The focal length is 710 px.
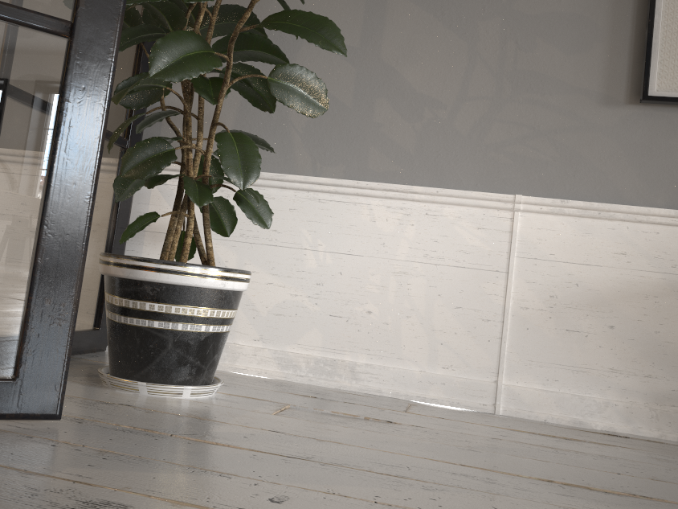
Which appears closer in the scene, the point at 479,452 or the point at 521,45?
the point at 479,452

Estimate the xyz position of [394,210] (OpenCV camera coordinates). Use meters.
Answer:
(0.16, -0.13, 2.06)

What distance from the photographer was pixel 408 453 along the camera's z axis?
52.1 inches

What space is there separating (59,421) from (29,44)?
25.0 inches

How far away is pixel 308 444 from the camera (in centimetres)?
130

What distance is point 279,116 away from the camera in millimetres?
2151

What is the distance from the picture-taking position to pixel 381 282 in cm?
206

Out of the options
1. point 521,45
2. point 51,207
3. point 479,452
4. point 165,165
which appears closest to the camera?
point 51,207

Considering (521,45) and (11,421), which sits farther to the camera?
(521,45)

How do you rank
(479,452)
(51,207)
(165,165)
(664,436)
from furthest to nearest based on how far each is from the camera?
1. (664,436)
2. (165,165)
3. (479,452)
4. (51,207)

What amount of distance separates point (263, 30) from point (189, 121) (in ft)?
1.34

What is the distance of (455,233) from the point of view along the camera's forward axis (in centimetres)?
203

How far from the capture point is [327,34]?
4.58 ft

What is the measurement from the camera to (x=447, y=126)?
6.73 feet

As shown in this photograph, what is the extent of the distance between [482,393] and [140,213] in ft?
3.80

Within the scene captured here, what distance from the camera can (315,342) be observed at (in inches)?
82.0

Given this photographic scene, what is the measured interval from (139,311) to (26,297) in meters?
0.40

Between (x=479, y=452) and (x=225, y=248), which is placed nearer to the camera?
(x=479, y=452)

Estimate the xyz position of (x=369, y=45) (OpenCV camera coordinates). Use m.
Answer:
(0.09, -0.63, 2.11)

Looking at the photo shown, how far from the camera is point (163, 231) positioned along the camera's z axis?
86.5 inches

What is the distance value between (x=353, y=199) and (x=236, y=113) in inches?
18.1

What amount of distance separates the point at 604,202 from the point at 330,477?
1.23 metres

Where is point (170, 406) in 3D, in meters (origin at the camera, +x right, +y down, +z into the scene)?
(-0.34, 0.31, 1.47)
